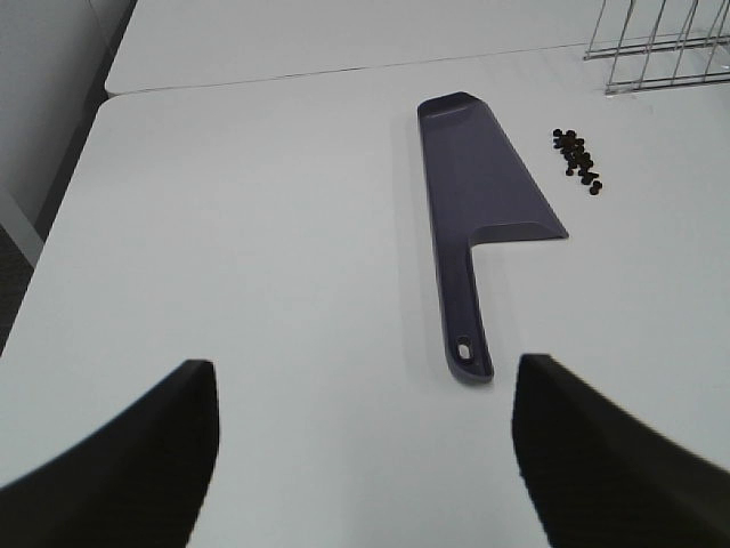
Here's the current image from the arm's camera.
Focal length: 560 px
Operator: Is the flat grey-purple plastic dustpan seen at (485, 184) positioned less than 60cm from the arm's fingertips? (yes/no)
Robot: yes
